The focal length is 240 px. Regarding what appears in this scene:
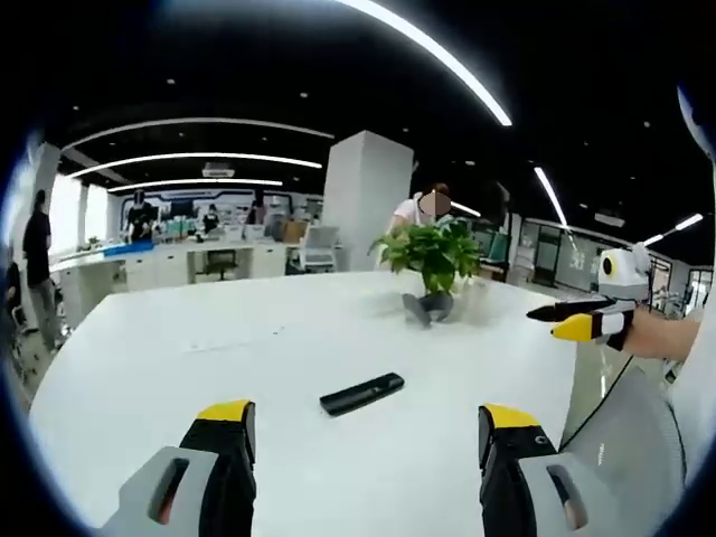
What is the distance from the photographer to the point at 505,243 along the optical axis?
1.768m

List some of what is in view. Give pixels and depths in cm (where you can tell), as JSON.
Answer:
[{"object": "slim black remote control", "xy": [361, 394], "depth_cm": 35.1}, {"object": "white table", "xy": [168, 369]}]

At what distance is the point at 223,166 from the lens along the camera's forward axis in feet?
11.593

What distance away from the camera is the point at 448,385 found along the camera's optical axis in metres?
0.401

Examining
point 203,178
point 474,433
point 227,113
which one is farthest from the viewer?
point 203,178

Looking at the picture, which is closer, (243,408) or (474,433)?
(243,408)

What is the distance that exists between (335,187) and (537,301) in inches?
112.43

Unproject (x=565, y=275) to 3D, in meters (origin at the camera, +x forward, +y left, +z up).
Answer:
(4.088, -4.507, 0.293)

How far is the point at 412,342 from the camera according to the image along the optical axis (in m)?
0.567

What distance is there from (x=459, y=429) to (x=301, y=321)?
18.67 inches

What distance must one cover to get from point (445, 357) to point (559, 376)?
30.6cm

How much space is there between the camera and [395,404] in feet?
1.131

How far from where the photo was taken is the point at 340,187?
2966 mm

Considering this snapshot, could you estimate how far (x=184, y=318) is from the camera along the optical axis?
1.685ft

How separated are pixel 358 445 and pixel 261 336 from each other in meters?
0.363

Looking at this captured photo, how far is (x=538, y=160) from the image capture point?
8.059ft

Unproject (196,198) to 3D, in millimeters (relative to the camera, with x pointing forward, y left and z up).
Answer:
(3337, 3286, 1698)

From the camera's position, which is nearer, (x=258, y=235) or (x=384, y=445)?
(x=384, y=445)
